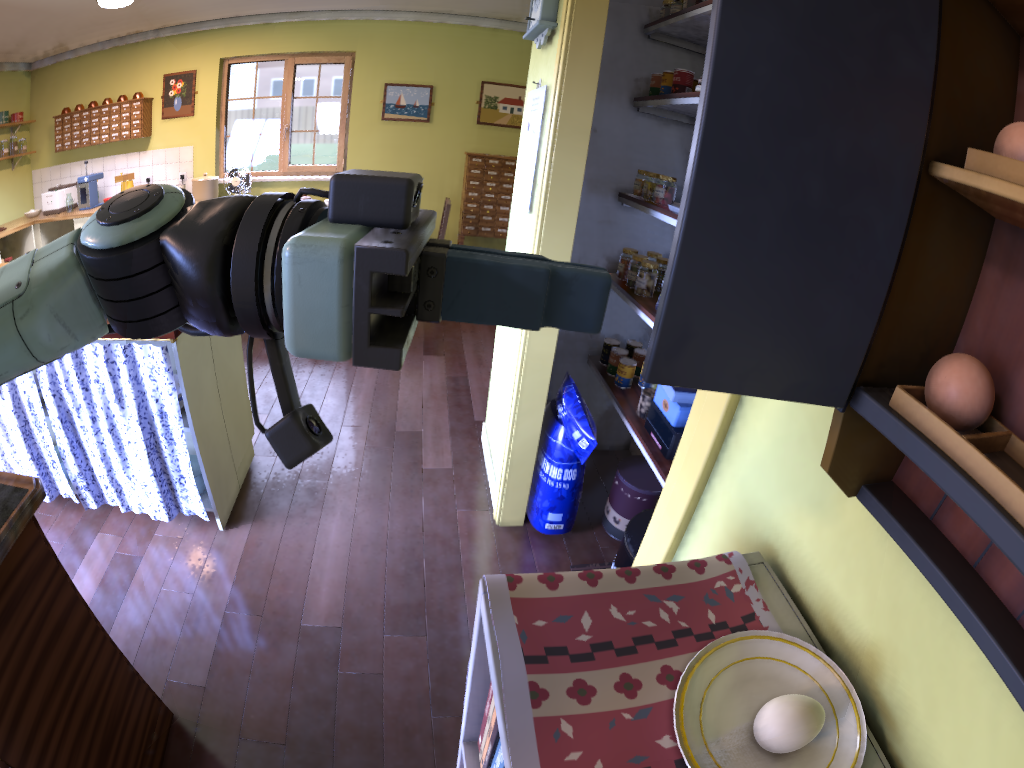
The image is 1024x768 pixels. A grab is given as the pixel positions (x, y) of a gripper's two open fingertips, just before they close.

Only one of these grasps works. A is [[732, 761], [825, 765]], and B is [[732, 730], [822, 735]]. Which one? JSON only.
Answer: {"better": "B", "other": "slips"}

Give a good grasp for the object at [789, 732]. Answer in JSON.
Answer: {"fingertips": [[768, 697], [795, 767]]}

